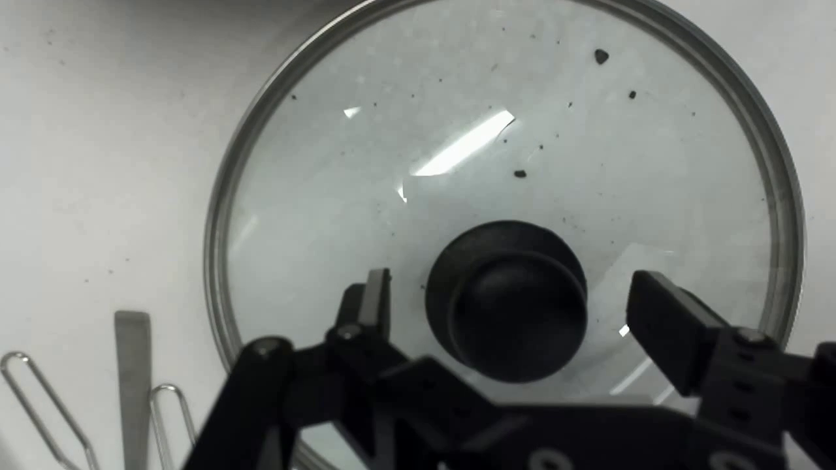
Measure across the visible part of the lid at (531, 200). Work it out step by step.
Real size: about 24.9 cm
Edges: (213, 199), (800, 202)
Size in the image = sqrt((800 - 213)^2 + (202 - 199)^2) = 587 px
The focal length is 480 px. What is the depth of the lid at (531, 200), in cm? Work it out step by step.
Depth = focal length * real size / size in the image = 480 * 24.9 / 587 = 20.4 cm
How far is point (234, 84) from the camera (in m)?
0.20
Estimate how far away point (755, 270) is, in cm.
20.9
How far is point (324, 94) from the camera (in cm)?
20.2
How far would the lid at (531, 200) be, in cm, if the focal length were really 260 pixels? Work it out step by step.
Depth = focal length * real size / size in the image = 260 * 24.9 / 587 = 11.0 cm
